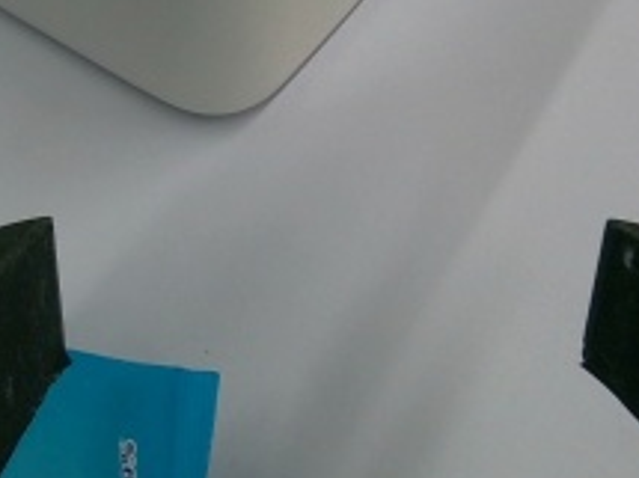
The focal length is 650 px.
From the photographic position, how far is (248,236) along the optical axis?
0.23 meters

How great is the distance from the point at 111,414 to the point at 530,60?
0.22m

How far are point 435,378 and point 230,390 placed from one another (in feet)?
0.22

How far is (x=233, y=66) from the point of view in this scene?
215 millimetres

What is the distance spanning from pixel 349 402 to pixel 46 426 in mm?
97

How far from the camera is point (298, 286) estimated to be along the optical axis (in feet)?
0.73

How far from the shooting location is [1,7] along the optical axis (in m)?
0.25

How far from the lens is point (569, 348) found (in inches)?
8.80

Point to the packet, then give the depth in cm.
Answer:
(96, 476), 14.2 cm

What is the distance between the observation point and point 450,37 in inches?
11.06

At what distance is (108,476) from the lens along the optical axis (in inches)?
5.70

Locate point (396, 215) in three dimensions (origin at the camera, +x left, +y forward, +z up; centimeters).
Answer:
(-2.8, 23.9, 0.9)

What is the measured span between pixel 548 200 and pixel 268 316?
0.12 meters

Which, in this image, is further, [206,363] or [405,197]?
[405,197]

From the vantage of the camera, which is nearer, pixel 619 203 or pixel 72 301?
pixel 72 301

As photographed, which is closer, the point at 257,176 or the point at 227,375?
the point at 227,375

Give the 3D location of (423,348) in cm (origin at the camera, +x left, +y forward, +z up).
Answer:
(-3.4, 21.8, -3.6)

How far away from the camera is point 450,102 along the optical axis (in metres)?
0.27
